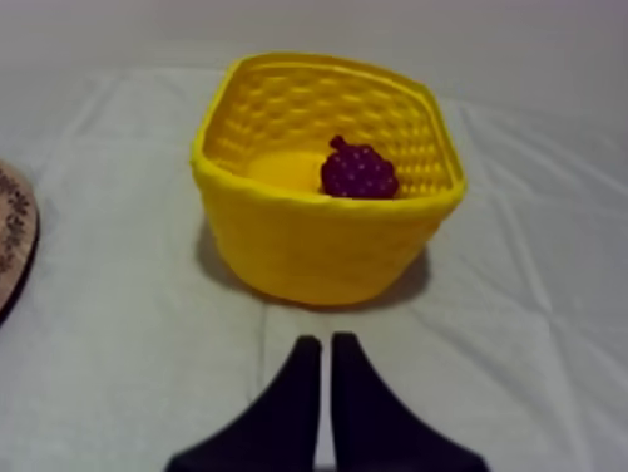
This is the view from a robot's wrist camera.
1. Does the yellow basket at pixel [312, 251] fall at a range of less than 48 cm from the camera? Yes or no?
Yes.
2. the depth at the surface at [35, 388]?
I'd say 26.5 cm.
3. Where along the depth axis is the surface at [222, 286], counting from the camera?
35.2 cm.
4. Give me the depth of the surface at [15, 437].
Looks like 23.7 cm.
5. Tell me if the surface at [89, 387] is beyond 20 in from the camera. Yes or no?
No.
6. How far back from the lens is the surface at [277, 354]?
Maybe 31.7 cm.
